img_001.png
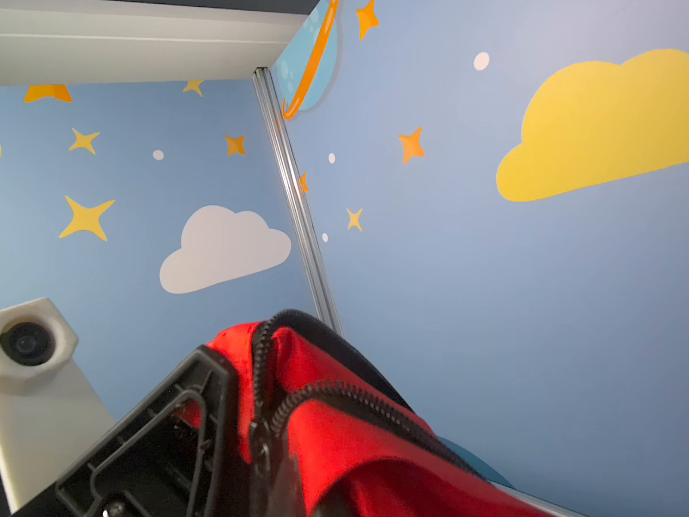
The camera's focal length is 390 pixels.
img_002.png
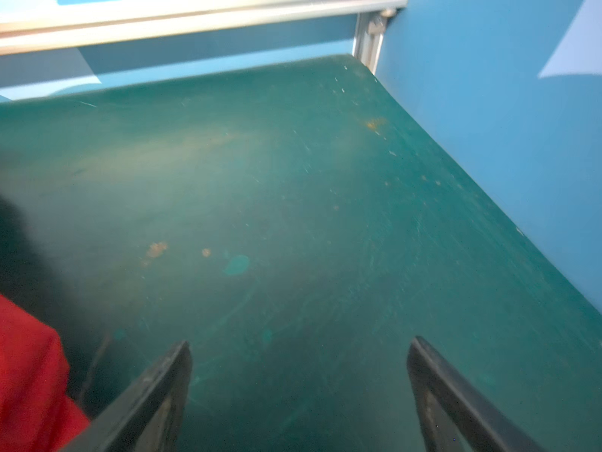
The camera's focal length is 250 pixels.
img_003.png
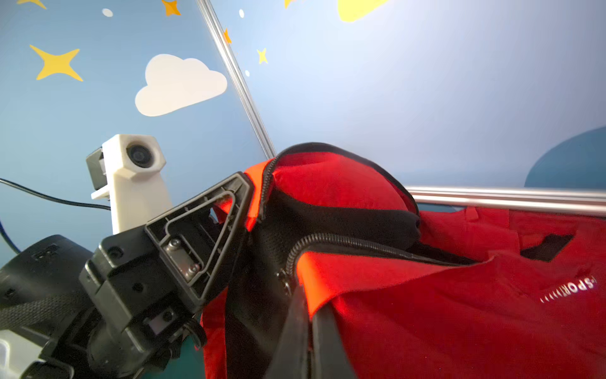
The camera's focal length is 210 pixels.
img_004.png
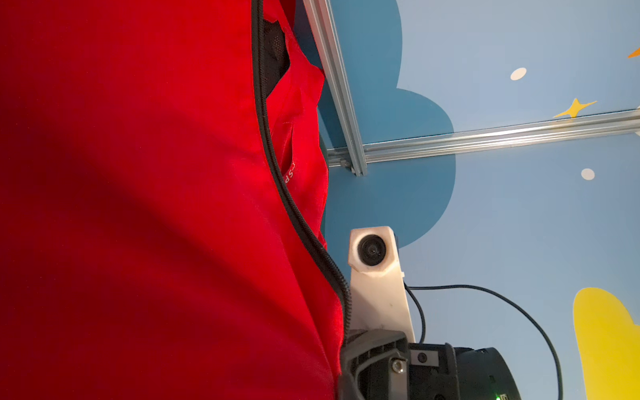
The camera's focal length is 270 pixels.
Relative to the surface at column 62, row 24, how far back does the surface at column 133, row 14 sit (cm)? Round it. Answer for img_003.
Taking the surface at column 62, row 24 as the reference, the surface at column 133, row 14 is farther away by 10 centimeters.

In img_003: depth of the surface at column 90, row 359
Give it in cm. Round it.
From the lens, the surface at column 90, row 359 is about 16 centimeters away.

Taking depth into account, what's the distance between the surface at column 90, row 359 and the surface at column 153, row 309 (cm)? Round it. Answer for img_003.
The straight-line distance between the surface at column 90, row 359 and the surface at column 153, row 309 is 9 centimeters.

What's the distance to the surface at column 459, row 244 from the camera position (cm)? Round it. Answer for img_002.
The surface at column 459, row 244 is at a depth of 21 centimeters.

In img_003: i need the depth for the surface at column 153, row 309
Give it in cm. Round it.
The depth of the surface at column 153, row 309 is 13 centimeters.

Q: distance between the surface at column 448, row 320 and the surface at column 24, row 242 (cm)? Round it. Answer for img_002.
From the surface at column 448, row 320 to the surface at column 24, row 242 it is 33 centimeters.

